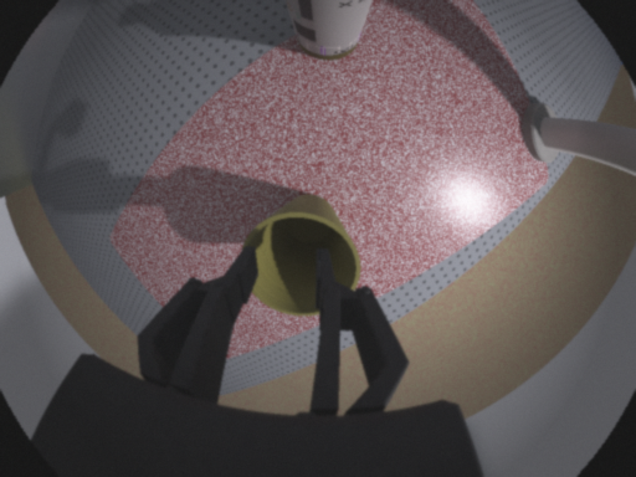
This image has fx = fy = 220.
**the depth at the spot at [319, 142]?**
about 21.3 centimeters

**Robot self-check: advance 20 centimeters in gripper direction; still short of the cup?**
no

**What move do the gripper fingers need, in their own frame, to reach the spot at [350, 35]?**
right: 4.9 centimeters, then up: 17.6 centimeters, then forward: 6.2 centimeters

**find the forward offset of the spot at [247, 365] from the fingertips along the approach axis**
about 11.6 centimeters

